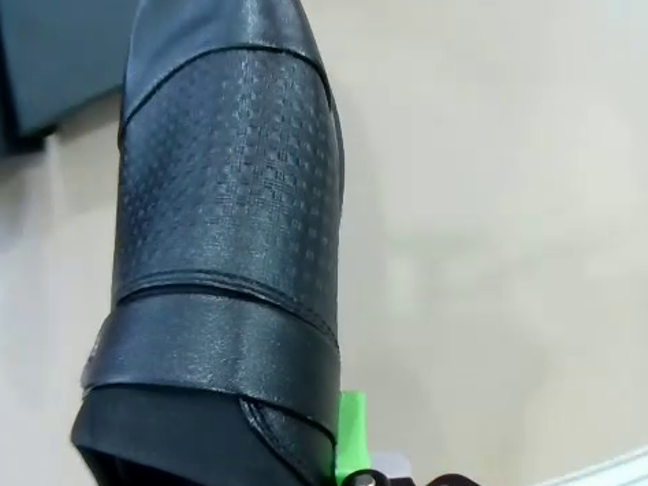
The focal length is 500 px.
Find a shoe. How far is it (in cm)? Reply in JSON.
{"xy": [212, 372], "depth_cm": 9.9}
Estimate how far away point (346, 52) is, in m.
0.357
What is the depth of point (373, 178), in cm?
35.7
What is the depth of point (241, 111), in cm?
12.0
